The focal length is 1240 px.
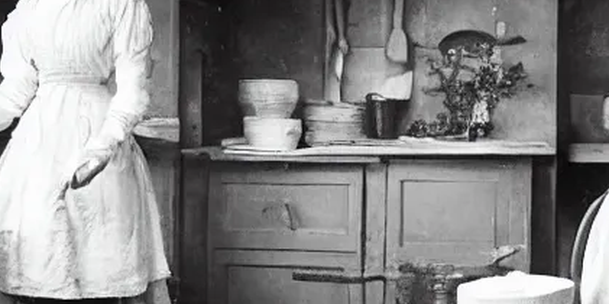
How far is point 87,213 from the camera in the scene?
4516mm

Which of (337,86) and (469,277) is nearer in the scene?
(469,277)

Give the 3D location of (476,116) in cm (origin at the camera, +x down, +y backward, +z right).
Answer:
(-17, -571, 80)

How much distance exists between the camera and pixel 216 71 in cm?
580

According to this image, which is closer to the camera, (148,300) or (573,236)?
(148,300)

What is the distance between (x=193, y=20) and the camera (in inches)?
216

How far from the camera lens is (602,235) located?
4.62m

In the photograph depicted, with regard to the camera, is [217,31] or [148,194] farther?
[217,31]

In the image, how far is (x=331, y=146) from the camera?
555 cm

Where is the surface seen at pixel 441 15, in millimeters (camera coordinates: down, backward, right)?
(-648, -5825, 650)

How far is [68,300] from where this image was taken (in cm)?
458

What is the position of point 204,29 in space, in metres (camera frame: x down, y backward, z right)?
(-0.55, -5.64, -0.44)

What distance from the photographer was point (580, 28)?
581 cm

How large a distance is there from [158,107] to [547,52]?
1.80m

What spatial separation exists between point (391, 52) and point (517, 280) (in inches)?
67.2

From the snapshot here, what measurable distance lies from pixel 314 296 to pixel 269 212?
1.40 feet

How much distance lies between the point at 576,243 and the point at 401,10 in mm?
1634

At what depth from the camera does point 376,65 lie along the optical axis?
5879 millimetres

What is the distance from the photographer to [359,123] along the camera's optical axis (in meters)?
5.69

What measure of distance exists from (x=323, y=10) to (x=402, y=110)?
604 mm

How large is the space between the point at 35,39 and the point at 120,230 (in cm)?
76
